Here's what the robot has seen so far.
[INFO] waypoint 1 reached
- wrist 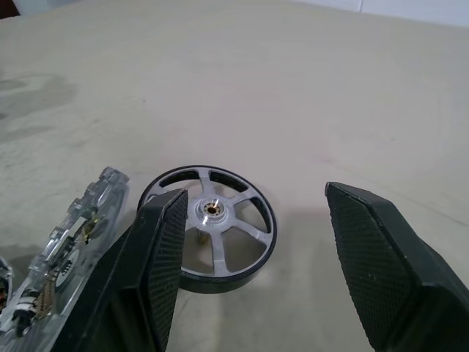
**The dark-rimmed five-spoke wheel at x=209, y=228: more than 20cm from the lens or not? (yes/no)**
No.

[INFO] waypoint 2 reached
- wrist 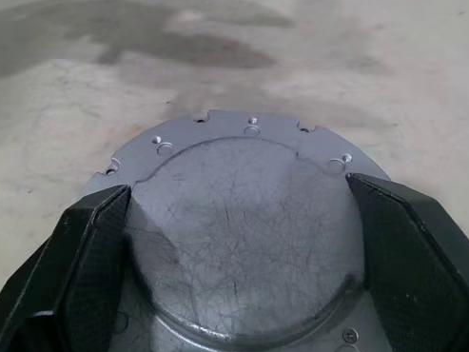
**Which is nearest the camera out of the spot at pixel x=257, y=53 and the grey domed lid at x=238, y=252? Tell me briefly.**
That's the grey domed lid at x=238, y=252.

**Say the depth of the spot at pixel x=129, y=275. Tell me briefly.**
Looks like 9.2cm.

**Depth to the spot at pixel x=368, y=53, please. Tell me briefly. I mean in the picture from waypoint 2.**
It's 19.5cm away.

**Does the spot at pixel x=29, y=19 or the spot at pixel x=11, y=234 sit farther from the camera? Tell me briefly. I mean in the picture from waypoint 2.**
The farther one is the spot at pixel x=29, y=19.

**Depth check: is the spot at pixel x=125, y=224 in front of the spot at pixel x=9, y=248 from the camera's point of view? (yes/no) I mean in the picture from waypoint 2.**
Yes.

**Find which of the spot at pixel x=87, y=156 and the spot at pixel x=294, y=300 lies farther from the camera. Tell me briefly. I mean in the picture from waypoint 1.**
The farther one is the spot at pixel x=87, y=156.

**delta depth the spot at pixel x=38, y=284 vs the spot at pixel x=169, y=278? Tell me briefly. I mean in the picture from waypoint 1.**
About 3.3cm.

